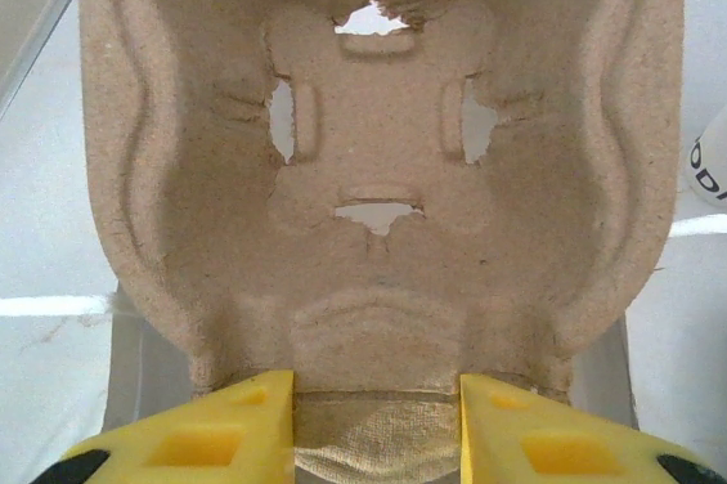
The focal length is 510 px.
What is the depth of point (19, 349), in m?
0.399
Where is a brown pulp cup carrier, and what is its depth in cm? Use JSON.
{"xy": [340, 321], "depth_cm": 9.0}
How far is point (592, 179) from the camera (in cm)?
8.6
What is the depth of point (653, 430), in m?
0.334
